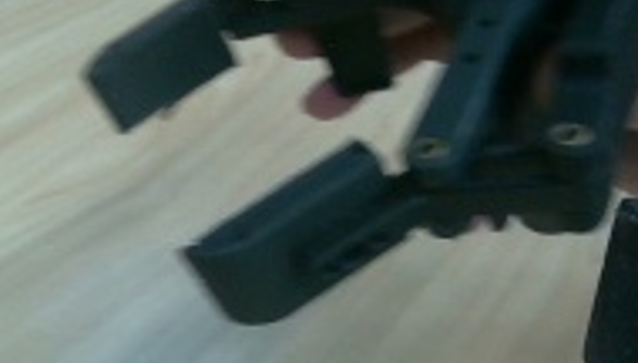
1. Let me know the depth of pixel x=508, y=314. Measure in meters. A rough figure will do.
About 0.36 m.
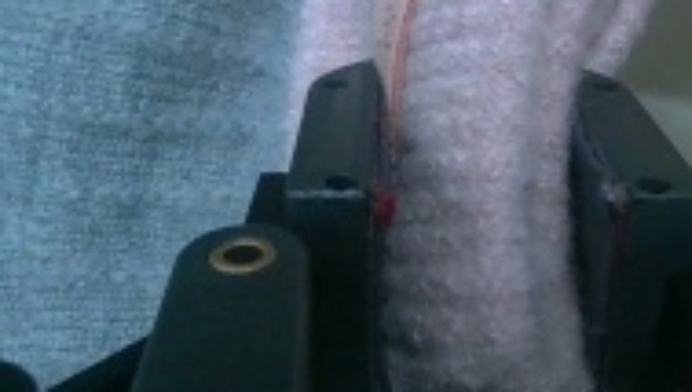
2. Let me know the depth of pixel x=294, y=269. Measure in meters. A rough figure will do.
About 0.07 m.
